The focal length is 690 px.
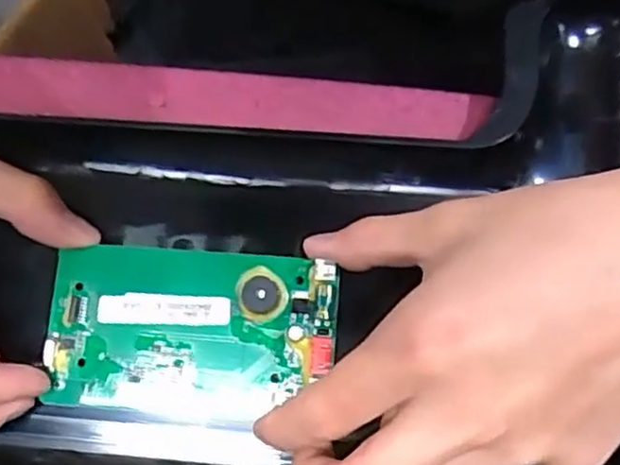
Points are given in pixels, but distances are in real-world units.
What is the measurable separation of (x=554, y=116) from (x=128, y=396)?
195 mm

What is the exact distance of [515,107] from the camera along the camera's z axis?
26.6 cm

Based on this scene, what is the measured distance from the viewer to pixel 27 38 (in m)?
0.62

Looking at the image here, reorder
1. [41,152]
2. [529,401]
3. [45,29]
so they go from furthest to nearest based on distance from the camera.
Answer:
[45,29]
[41,152]
[529,401]

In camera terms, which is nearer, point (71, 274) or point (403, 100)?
point (71, 274)

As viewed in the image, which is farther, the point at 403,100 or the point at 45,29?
the point at 45,29

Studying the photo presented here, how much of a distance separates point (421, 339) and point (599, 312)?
0.155 feet

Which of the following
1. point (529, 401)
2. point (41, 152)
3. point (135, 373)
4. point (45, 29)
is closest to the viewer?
point (529, 401)

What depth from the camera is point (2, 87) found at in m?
0.29

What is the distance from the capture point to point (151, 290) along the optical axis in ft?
0.85

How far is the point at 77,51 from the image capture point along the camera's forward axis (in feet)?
2.10

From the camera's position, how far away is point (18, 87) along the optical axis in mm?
290

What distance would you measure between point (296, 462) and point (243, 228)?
0.18 m

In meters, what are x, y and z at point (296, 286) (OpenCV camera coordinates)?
(-0.005, 0.020, 0.257)

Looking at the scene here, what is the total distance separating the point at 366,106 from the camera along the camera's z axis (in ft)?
0.94

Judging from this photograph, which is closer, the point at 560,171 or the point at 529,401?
the point at 529,401

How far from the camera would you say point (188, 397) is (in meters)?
0.25

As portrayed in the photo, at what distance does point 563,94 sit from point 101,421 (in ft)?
0.71

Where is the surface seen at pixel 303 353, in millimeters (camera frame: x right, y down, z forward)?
(-2, 44, 247)

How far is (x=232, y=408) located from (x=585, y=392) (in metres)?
0.12

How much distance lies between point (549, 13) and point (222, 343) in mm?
180

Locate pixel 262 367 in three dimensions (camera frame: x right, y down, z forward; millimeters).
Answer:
(-18, 49, 251)

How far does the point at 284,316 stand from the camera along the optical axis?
0.836 ft
